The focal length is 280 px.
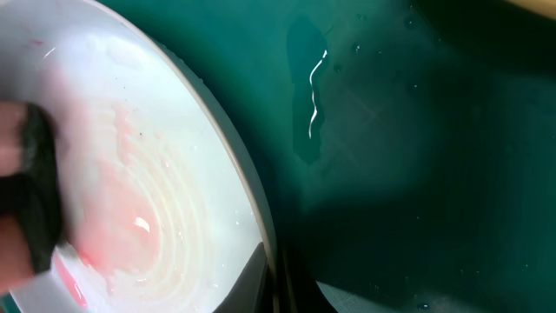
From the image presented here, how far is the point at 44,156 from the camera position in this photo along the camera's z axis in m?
0.139

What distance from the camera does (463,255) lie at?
3.08 inches

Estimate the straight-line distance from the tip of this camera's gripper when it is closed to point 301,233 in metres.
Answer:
0.012

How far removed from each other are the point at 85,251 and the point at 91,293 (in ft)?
0.086

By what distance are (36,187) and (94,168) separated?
0.037 m

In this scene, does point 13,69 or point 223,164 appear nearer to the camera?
point 223,164

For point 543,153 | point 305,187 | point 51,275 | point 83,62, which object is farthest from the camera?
point 51,275

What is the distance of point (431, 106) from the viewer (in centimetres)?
7.4

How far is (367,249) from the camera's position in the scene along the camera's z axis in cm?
8.9

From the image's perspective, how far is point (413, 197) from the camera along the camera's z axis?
3.18 inches

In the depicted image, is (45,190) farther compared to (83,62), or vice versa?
(45,190)

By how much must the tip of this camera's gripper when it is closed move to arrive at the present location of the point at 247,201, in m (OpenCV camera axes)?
(-0.010, -0.019, 0.004)

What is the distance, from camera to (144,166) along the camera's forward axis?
11.6cm

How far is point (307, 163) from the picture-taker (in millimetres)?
92

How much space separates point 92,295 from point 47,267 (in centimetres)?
2.8

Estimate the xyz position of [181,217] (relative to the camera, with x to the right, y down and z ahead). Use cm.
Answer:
(-3.8, 2.5, 11.3)

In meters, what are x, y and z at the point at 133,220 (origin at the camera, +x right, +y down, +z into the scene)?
(-0.064, 0.029, 0.125)

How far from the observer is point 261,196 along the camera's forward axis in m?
0.097

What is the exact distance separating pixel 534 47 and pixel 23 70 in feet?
0.639

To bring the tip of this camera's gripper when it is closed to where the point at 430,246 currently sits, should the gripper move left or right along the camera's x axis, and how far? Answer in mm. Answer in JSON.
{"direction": "right", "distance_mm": 45}

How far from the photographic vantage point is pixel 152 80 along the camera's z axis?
10.5 cm

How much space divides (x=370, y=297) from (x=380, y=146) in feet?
0.166

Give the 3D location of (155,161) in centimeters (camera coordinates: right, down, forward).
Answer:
(-4.8, 0.2, 11.2)

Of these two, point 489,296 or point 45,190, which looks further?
point 45,190

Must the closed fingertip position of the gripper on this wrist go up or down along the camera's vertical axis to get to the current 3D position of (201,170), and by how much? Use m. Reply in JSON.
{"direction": "up", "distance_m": 0.029}

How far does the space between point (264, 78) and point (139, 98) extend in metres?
0.052

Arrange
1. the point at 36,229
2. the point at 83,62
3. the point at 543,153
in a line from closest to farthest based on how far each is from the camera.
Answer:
the point at 543,153 → the point at 83,62 → the point at 36,229
